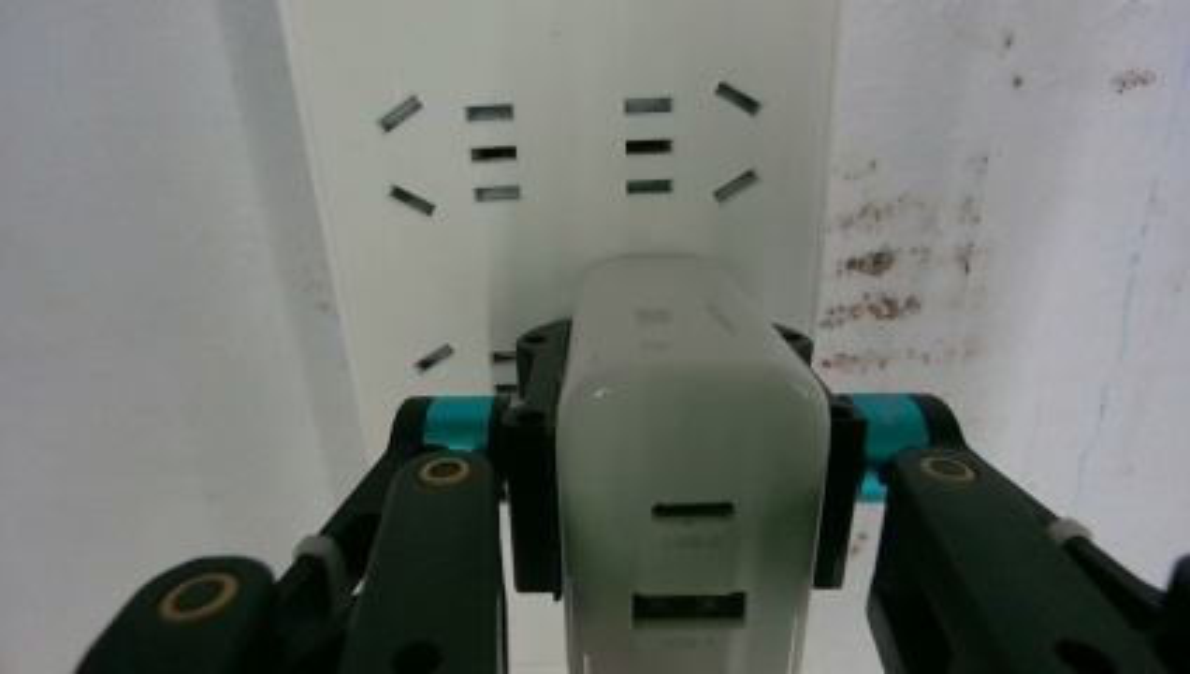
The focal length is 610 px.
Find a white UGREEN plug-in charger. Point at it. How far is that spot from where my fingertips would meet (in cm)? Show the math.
Where the fingertips would meet: pixel (642, 371), depth ≈ 11.2 cm
White UGREEN plug-in charger: pixel (691, 411), depth ≈ 6.2 cm
Forward = object depth - fingertip depth = 6.2 - 11.2 = -5.0 cm
Right of the fingertips ≈ 0.1 cm
Down from the fingertips ≈ 0.1 cm
Straight-line distance = sqrt(forward^2 + right^2 + down^2) = sqrt((-5.0)^2 + 0.1^2 + 0.1^2) = 5.0 cm
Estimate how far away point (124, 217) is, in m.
0.131
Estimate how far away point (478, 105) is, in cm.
9.7
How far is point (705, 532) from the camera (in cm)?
6.6
